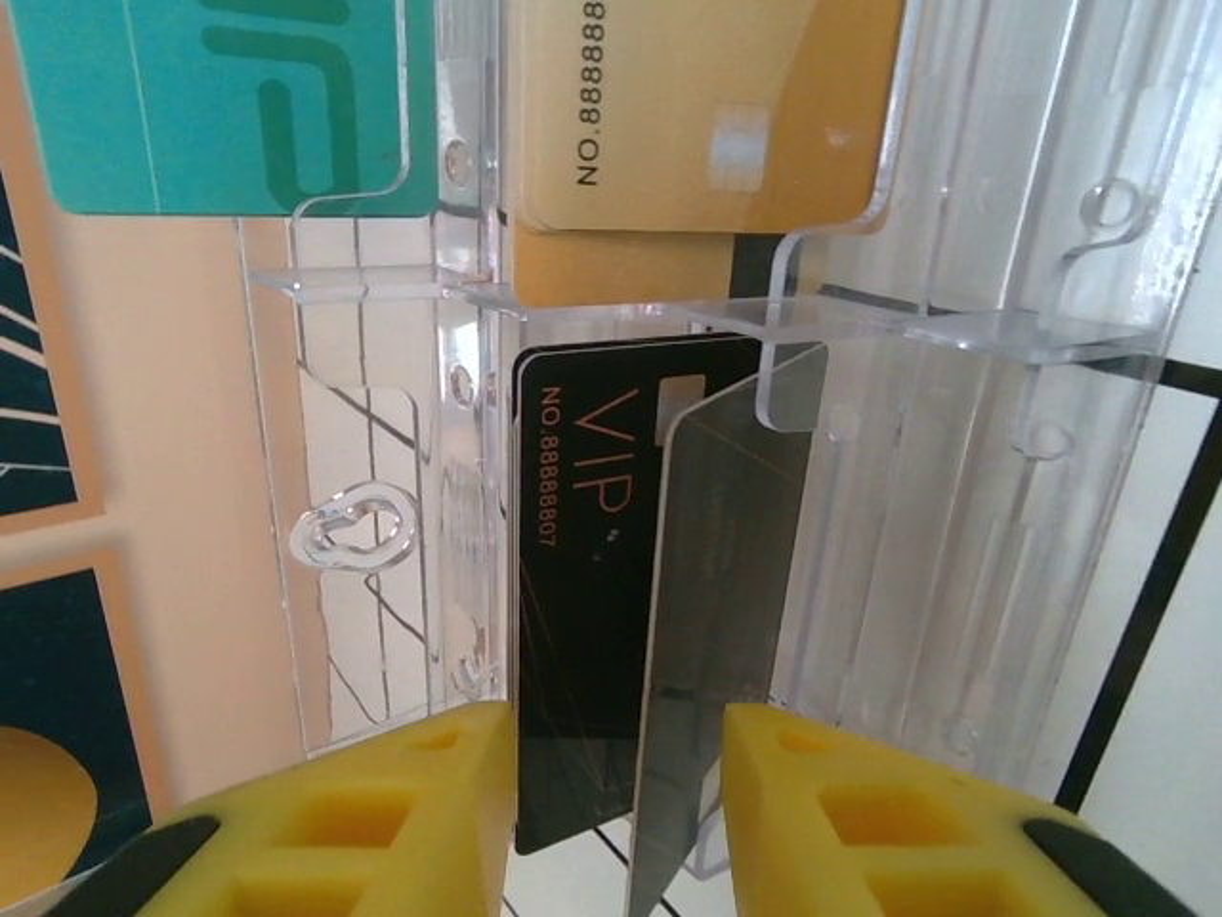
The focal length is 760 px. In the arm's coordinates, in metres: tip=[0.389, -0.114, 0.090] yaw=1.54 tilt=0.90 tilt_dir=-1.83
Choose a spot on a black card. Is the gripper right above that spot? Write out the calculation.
Black card: pixel (583, 574)
Spot straight below the gripper: (941, 572)
Error right in the image ≈ -0.022 m
Error up in the image ≈ 0.011 m
Image right, in the arm's axes = (cos(yaw), sin(yaw)) = (cos(1.54), sin(1.54)) = (0.031, 1.000)
Image up, in the arm's axes = (-sin(yaw), cos(yaw)) = (-1.000, 0.031)
Move = error right × image right + error up × image up = -0.022 × (0.031, 1.000) + 0.011 × (-1.000, 0.031) = (-0.012, -0.022) m
New position = tip + move = (0.389, -0.114) + (-0.012, -0.022) = (0.377, -0.136) m
Length of the move = √((-0.012)² + (-0.022)²) = 0.025 m
Lined up (within 0.02 m)? 0.025 ≥ 0.02, so no
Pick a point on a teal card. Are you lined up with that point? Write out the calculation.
Teal card: pixel (210, 96)
Spot straight below the gripper: (941, 572)
Error right in the image ≈ -0.065 m
Error up in the image ≈ 0.080 m
Image right, in the arm's axes = (cos(yaw), sin(yaw)) = (cos(1.54), sin(1.54)) = (0.031, 1.000)
Image up, in the arm's axes = (-sin(yaw), cos(yaw)) = (-1.000, 0.031)
Move = error right × image right + error up × image up = -0.065 × (0.031, 1.000) + 0.080 × (-1.000, 0.031) = (-0.082, -0.063) m
New position = tip + move = (0.389, -0.114) + (-0.082, -0.063) = (0.307, -0.177) m
Length of the move = √((-0.082)² + (-0.063)²) = 0.103 m
Lined up (within 0.02 m)? 0.103 ≥ 0.02, so no
